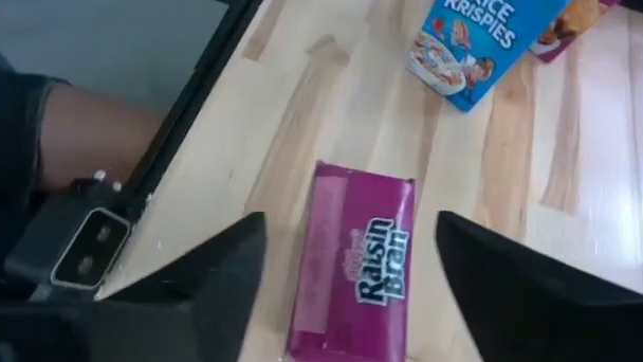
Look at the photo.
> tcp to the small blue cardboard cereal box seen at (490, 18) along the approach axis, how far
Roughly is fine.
approx. 0.16 m
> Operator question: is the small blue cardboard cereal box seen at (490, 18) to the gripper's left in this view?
nope
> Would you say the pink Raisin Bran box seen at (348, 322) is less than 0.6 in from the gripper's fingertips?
nope
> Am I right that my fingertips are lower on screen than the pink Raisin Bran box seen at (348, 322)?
nope
